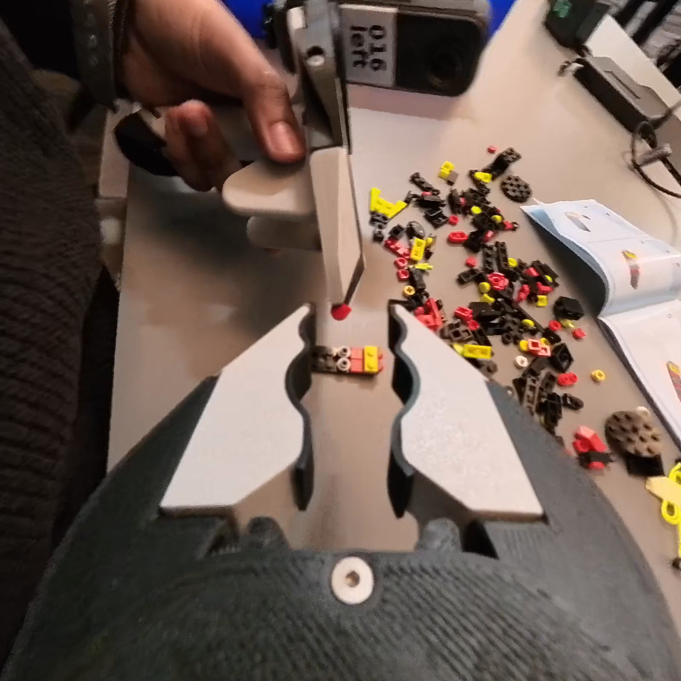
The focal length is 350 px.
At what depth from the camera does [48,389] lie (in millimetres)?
128

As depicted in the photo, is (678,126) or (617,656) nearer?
(617,656)

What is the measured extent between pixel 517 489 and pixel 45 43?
0.891 feet

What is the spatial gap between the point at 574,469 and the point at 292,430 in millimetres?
59

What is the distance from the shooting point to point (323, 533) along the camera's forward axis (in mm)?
174

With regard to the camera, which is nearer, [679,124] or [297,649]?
[297,649]

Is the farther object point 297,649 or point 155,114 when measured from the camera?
point 155,114

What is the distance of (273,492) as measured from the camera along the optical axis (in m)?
0.07

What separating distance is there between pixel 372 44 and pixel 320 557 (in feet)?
0.81

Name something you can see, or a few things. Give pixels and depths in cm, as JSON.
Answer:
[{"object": "open instruction booklet", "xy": [642, 327], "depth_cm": 27.8}, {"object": "small assembly", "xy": [347, 360], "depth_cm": 21.0}]

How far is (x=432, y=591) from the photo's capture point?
4.9 centimetres

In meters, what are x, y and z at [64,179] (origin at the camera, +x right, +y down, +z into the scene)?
(-0.118, -0.069, 0.155)

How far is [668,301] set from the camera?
0.30m

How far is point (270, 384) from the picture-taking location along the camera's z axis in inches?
3.61

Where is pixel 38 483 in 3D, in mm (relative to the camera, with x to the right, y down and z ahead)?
(-100, 47, 120)

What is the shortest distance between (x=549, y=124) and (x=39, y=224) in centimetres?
49.5

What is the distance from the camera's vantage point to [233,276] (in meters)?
0.23

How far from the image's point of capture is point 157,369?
0.19 meters
